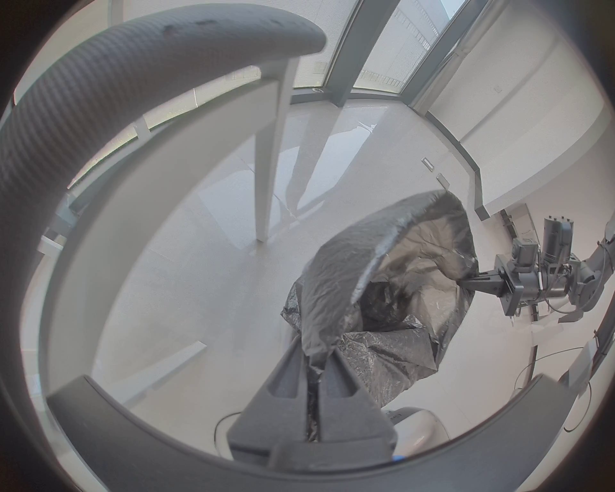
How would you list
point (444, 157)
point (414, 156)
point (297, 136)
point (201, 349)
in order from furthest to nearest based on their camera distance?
1. point (444, 157)
2. point (414, 156)
3. point (297, 136)
4. point (201, 349)

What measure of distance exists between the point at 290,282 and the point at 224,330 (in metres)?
0.210

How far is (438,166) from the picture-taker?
102.4 cm

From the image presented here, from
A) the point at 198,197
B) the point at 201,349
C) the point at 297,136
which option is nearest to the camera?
the point at 201,349

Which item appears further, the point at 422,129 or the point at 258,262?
the point at 422,129

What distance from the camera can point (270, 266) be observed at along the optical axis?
0.443 metres

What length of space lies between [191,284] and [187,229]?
0.157 metres

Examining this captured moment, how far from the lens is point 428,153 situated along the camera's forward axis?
1034mm

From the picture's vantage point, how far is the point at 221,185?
0.479m

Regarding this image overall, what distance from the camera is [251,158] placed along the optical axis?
54.5 cm

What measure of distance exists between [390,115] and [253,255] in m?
1.562

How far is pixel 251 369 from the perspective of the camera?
0.341 m

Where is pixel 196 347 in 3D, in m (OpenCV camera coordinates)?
(-0.269, 0.244, 0.317)

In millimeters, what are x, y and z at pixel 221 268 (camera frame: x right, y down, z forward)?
(-224, 58, 404)

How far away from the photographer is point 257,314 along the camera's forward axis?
1.284 ft

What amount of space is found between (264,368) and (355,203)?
60.0 centimetres

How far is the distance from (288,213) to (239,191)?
0.174 meters

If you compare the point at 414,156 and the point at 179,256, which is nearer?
the point at 179,256

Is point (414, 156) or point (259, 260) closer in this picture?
point (259, 260)

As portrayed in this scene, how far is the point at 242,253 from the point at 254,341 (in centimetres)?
23.3

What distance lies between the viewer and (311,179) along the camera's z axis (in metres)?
0.579

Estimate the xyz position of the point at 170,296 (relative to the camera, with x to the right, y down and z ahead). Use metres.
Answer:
(-0.348, 0.128, 0.340)

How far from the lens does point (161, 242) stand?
372mm
